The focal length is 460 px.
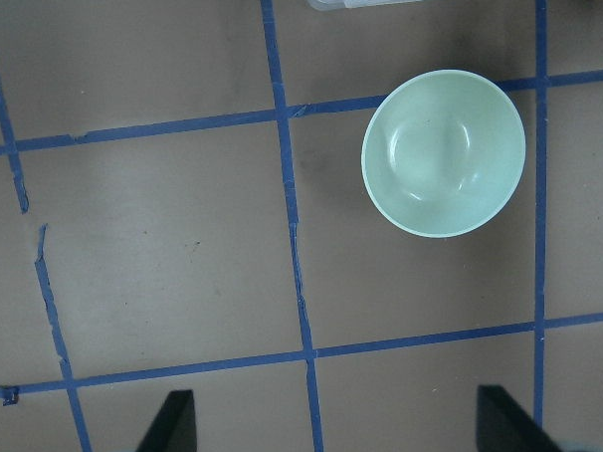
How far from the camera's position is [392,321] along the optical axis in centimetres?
46.8

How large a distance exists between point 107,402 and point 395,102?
16.15 inches

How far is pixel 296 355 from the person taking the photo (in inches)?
18.56

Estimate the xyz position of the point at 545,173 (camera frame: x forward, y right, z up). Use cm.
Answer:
(44.0, 23.2, 5.0)

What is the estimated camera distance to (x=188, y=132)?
0.418 meters

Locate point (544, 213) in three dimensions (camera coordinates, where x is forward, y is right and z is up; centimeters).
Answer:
(44.9, 23.6, 1.2)

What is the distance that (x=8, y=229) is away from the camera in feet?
1.411

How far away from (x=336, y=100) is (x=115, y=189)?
219mm

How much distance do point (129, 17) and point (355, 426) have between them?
1.491 ft

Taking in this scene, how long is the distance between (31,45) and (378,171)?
0.320 m

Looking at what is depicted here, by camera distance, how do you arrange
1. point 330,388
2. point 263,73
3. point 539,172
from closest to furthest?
point 263,73
point 539,172
point 330,388

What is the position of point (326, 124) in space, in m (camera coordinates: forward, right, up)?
(0.422, 0.023, 0.092)

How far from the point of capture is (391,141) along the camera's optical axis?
42.3cm

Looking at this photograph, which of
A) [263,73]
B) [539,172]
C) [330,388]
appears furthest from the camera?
[330,388]

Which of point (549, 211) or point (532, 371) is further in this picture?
point (532, 371)

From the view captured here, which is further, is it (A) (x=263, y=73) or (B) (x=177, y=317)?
(B) (x=177, y=317)

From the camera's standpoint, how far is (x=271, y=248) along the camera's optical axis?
0.446 m

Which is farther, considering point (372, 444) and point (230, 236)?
point (372, 444)

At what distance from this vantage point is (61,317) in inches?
17.79

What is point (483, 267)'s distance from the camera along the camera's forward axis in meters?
0.459

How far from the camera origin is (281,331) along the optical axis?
46.5cm

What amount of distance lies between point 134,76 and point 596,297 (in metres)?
0.495

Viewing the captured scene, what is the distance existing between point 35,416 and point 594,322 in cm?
59.0
